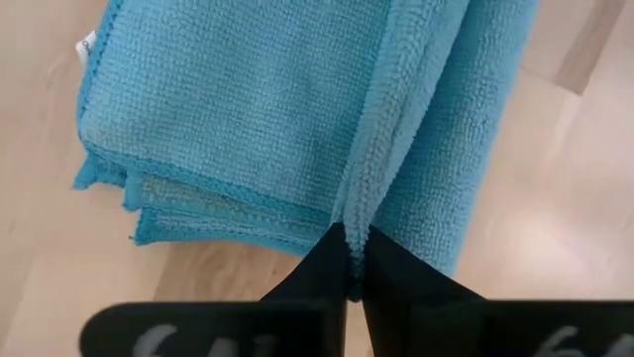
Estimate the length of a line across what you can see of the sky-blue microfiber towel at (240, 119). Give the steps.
Real size ≈ 14.0 cm
Edge pixels: (77, 108), (493, 137)
Size in pixels = √((493 - 77)² + (137 - 108)²) = 417 px
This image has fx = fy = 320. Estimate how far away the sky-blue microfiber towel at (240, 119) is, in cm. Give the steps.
Distance = focal length × real size / size in pixels = 320 × 14.0 / 417 = 10.7 cm
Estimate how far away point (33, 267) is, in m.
0.11
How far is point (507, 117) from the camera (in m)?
0.13
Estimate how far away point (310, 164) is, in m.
0.11
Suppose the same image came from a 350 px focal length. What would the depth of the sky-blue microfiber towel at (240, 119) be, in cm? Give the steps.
Distance = focal length × real size / size in pixels = 350 × 14.0 / 417 = 11.8 cm
